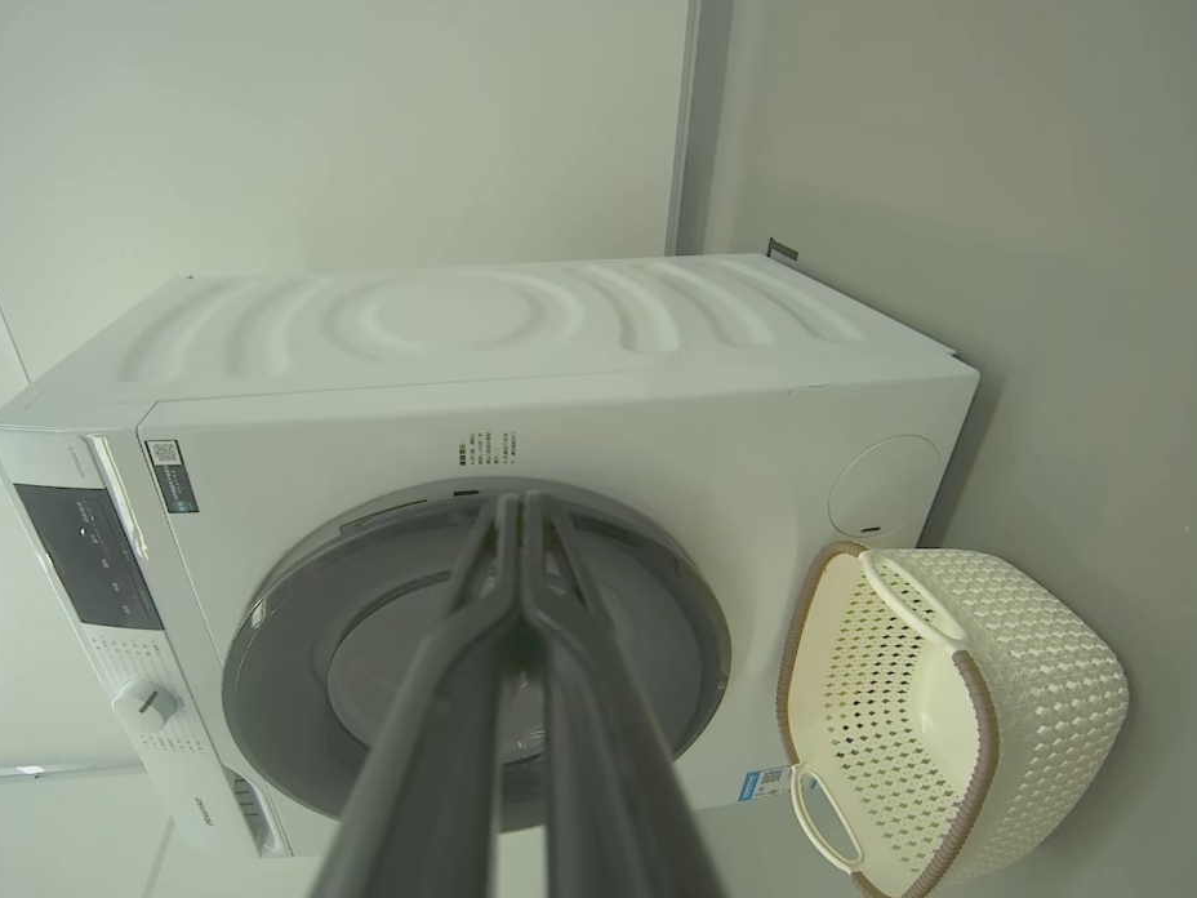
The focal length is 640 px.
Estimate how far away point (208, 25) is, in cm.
86.1
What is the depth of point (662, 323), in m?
0.613
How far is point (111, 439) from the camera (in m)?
0.443
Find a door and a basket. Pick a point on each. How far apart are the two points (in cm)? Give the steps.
Door: pixel (286, 666), depth: about 56.4 cm
Basket: pixel (1048, 690), depth: about 41.2 cm
Gap across the image: about 56.4 cm
Depth gap = 56.4 - 41.2 = 15.2 cm
Distance = sqrt(gap across the image^2 + depth gap^2) = sqrt(56.4^2 + 15.2^2) = 58.4 cm
